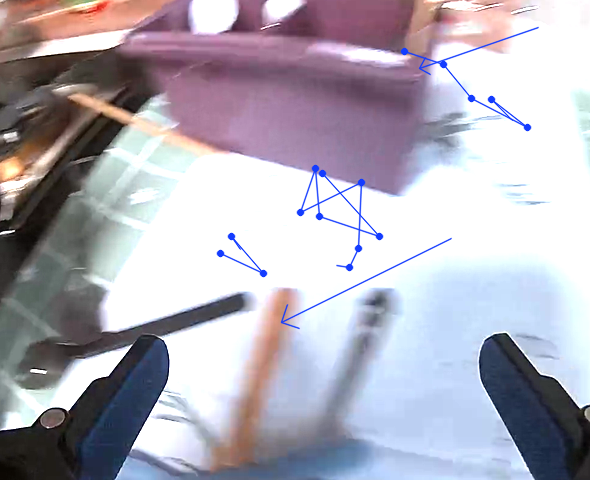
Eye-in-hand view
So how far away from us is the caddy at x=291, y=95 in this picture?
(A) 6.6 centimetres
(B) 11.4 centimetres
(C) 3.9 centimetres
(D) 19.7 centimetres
(D) 19.7 centimetres
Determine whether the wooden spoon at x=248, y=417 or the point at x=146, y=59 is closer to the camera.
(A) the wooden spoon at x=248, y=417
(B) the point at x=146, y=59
(A) the wooden spoon at x=248, y=417
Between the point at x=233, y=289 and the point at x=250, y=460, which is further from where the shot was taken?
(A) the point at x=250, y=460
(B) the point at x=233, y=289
(B) the point at x=233, y=289
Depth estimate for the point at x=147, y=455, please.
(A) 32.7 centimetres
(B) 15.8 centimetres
(B) 15.8 centimetres
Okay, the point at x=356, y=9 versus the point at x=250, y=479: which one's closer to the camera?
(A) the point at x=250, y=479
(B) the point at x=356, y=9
(A) the point at x=250, y=479
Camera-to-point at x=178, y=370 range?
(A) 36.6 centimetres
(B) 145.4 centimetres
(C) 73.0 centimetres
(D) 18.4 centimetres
(D) 18.4 centimetres
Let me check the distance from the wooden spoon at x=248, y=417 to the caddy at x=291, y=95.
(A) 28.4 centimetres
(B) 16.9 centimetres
(B) 16.9 centimetres
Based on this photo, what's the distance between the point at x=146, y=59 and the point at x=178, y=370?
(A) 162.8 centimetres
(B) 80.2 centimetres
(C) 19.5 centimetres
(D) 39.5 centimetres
(C) 19.5 centimetres
